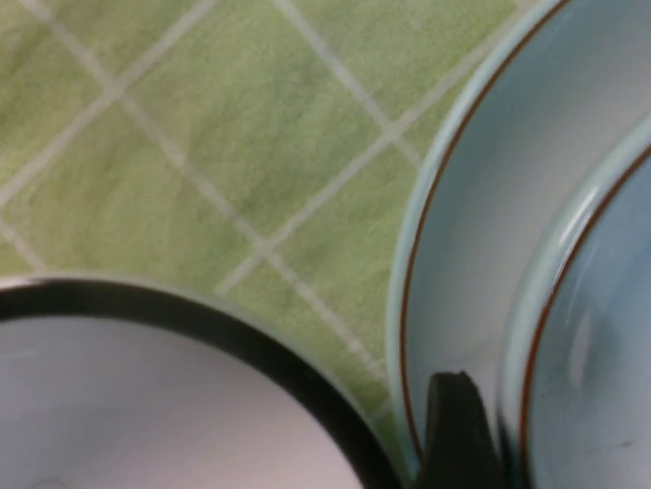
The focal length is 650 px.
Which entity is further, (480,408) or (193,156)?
(193,156)

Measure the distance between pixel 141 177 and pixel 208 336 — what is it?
0.185ft

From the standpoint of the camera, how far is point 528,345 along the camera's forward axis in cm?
14.2

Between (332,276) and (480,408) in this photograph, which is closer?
(480,408)

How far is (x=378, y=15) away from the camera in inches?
5.64

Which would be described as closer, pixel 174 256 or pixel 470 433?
pixel 470 433

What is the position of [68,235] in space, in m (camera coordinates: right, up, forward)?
(-0.058, 0.002, 0.149)

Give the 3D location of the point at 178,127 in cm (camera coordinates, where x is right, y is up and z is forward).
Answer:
(-3.2, 2.6, 14.6)

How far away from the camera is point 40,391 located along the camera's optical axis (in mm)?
113

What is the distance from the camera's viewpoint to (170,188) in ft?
0.485

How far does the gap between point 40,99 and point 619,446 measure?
150 mm

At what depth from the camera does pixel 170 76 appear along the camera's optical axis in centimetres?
14.4

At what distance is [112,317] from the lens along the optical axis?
10.4 centimetres

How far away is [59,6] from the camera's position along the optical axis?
0.141 m

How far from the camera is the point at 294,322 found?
6.01 inches

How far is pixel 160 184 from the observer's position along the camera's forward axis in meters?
0.148

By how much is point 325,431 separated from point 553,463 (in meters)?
0.064

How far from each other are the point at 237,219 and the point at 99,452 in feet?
0.185

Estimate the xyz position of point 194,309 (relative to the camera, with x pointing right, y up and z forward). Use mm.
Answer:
(-21, -10, 104)

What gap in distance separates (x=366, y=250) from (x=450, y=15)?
0.055 meters

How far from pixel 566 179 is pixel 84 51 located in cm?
10.8
